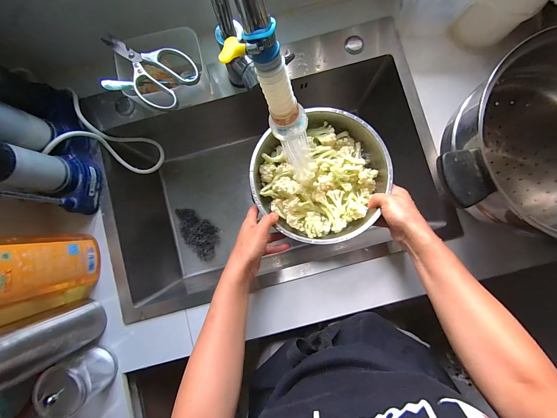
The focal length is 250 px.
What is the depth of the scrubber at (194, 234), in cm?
68.1
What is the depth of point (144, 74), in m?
0.415
